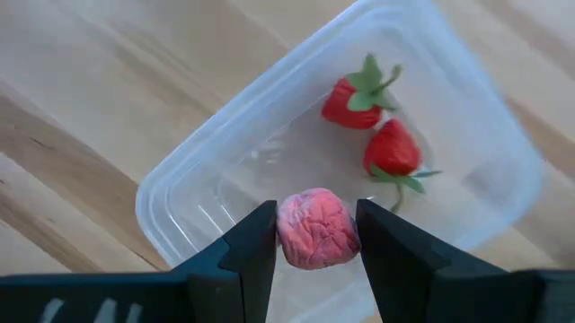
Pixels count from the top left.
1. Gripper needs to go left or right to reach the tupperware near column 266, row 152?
It's left for the tupperware near column 266, row 152.
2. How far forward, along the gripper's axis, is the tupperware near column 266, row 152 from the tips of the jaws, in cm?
It's 8.2 centimeters.
